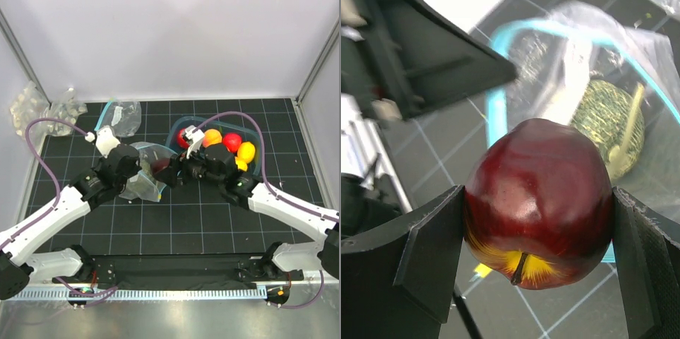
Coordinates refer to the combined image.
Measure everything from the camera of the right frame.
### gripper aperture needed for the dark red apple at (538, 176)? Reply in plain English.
About 6.7 cm, judging by the image.

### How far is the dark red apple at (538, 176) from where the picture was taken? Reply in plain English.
Approximately 11.2 cm.

